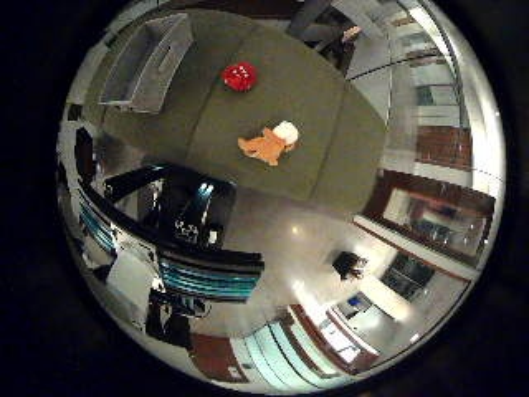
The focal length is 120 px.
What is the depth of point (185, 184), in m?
0.48
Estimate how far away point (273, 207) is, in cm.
104.0
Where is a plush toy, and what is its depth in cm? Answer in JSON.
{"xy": [276, 141], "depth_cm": 39.6}
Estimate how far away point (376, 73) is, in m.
2.04
